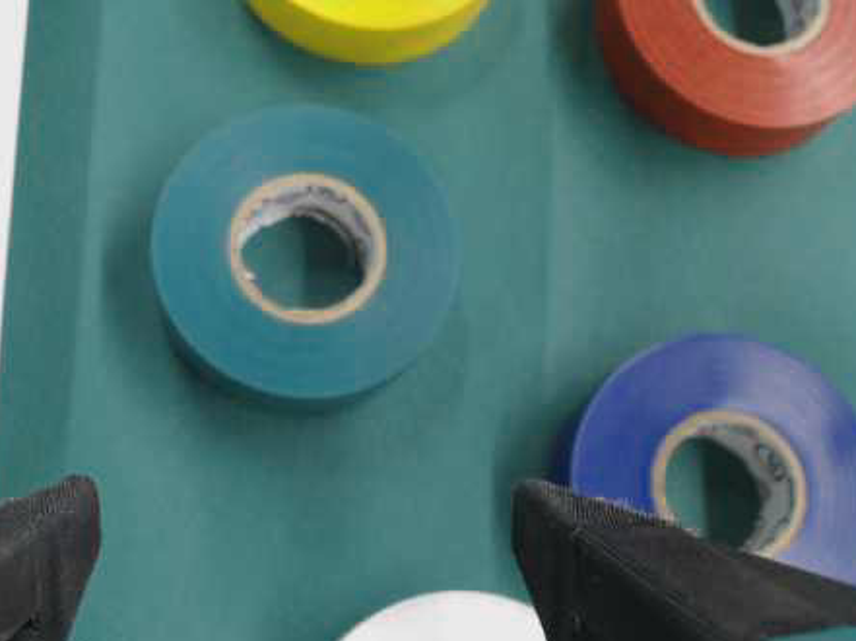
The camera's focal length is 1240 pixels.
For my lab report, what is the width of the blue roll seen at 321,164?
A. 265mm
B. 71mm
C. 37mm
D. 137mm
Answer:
B
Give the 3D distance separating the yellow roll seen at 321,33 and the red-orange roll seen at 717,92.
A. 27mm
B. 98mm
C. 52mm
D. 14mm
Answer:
B
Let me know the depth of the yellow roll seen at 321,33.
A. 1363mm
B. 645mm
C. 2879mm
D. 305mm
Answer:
D
